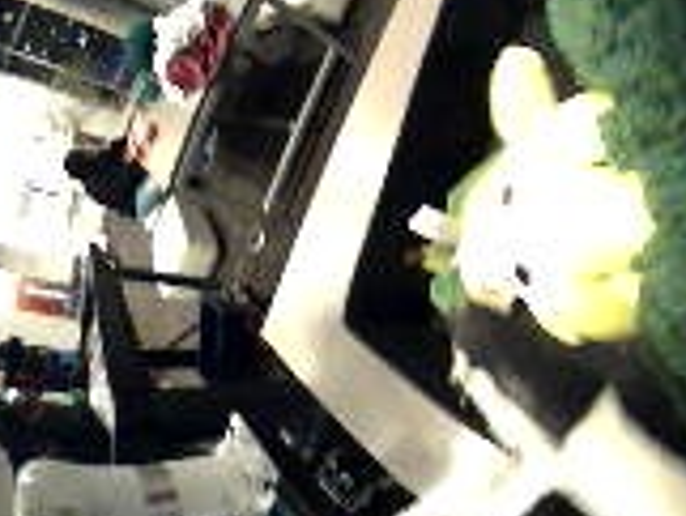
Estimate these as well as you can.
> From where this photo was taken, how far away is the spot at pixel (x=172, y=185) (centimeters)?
approx. 119.4 cm
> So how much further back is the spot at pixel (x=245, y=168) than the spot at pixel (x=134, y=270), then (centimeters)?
approx. 94.1 cm
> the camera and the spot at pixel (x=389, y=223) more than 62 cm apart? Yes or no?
no
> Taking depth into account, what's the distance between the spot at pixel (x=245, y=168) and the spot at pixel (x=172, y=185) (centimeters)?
approx. 93.7 cm
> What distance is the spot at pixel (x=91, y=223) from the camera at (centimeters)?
approx. 562.5 cm
